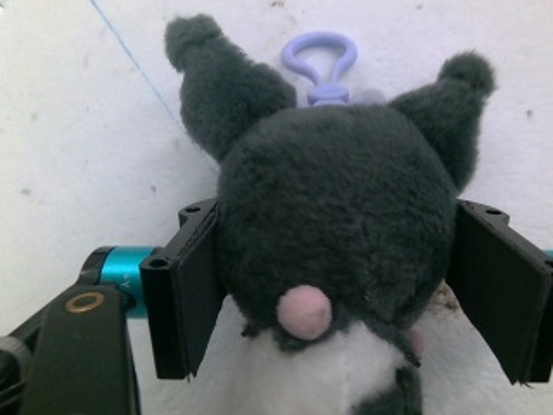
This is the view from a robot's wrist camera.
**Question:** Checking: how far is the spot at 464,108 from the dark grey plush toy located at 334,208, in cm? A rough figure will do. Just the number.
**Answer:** 5

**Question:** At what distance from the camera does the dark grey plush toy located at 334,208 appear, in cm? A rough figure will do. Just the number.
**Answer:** 7

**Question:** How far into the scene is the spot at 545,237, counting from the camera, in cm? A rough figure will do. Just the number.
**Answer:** 12

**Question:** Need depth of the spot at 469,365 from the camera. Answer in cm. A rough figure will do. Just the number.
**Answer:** 11

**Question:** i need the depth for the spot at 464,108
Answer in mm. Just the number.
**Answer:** 98

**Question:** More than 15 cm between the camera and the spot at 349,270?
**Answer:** no

